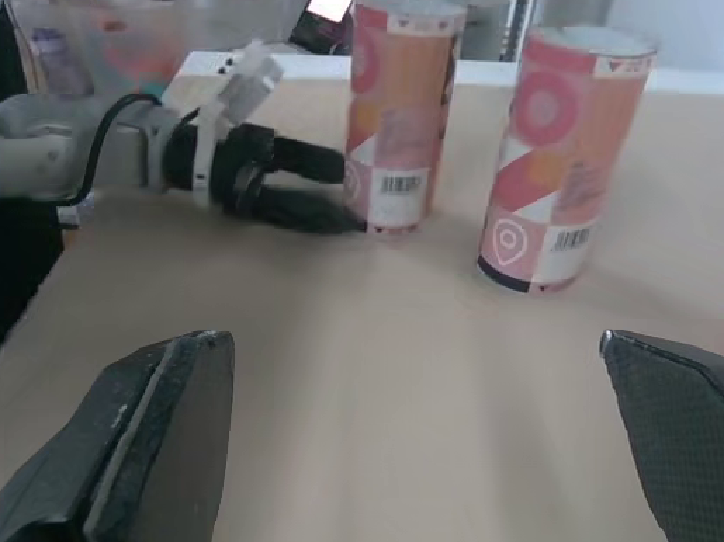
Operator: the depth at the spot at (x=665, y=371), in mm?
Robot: 81 millimetres, roughly.
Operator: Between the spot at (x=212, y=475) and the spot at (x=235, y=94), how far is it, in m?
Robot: Somewhere around 0.332 metres.
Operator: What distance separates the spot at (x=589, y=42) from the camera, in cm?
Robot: About 27.2 centimetres from the camera.
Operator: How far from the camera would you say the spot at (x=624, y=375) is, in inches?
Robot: The camera is 3.7 inches from the spot at (x=624, y=375).
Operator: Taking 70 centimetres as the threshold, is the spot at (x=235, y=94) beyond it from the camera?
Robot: no
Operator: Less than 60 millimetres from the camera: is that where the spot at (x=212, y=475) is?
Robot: no
